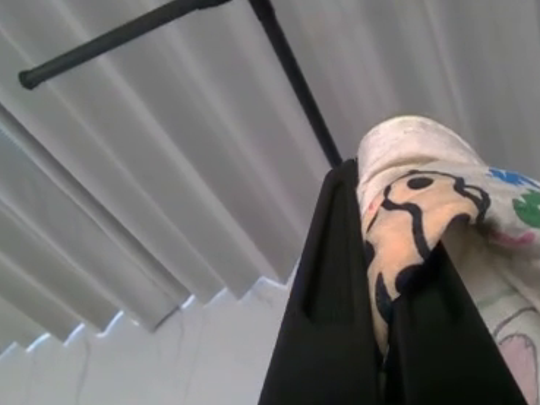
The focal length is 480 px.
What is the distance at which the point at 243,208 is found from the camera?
1587mm

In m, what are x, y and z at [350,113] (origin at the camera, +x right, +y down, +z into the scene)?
(0.227, -0.250, 1.311)

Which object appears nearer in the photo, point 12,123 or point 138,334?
point 12,123

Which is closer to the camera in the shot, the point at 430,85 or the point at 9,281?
the point at 430,85

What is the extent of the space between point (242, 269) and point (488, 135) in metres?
0.966

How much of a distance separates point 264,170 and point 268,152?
0.073 metres

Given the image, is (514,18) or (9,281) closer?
(514,18)

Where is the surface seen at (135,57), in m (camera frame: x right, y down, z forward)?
(-0.344, -0.375, 1.258)

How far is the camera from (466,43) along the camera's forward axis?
1140 mm

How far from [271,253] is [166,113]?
62.9cm

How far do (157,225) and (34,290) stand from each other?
0.633 metres

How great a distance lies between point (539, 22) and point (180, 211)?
3.855 feet

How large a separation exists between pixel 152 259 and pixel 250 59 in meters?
0.863

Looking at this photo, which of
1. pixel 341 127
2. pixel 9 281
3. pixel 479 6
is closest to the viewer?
pixel 479 6

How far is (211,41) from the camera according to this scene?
121.6cm

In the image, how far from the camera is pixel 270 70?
1246mm

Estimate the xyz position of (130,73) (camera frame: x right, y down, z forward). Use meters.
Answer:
(-0.362, -0.340, 1.287)

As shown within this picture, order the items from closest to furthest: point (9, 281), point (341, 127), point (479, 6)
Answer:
point (479, 6), point (341, 127), point (9, 281)

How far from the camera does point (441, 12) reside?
1097mm

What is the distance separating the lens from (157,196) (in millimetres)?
1557

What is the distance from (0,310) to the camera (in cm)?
201.5

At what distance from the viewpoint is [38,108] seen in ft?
4.525

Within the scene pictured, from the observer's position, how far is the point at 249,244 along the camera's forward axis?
5.520ft
